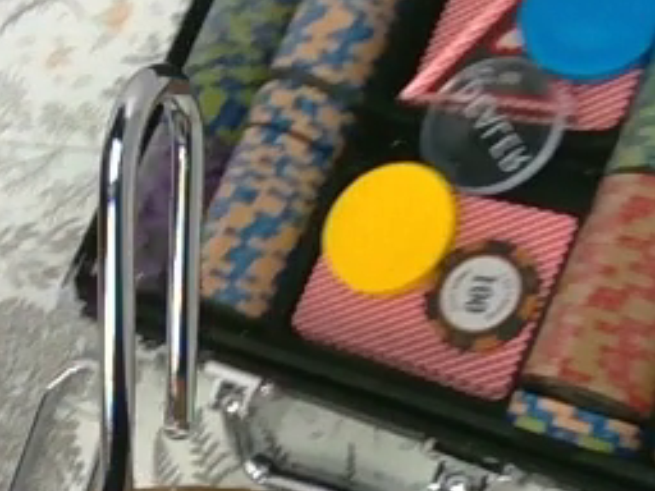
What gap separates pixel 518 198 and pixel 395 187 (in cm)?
4.3

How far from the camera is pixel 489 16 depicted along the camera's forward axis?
0.43m

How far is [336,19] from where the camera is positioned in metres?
0.43

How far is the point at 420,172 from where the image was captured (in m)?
0.41

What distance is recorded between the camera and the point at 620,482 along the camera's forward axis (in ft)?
1.04

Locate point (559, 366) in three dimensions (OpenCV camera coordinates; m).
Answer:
(0.067, 0.036, 0.332)

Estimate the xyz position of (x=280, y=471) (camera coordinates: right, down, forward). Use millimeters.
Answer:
(-18, 84, 407)

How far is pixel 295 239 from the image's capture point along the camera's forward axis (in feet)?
1.38

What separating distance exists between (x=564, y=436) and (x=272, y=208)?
145 millimetres

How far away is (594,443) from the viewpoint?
32.2 cm

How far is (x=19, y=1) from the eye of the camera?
24.12 inches

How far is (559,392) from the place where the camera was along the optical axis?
337 millimetres

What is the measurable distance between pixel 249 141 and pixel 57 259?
14.1 centimetres

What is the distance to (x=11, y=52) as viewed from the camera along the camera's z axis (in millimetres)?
598

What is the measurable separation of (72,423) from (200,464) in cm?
7.4

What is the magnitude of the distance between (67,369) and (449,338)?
0.631 feet

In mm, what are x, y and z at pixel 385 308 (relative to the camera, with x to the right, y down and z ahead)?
(19, 23, 397)

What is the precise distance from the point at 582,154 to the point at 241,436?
0.15 m
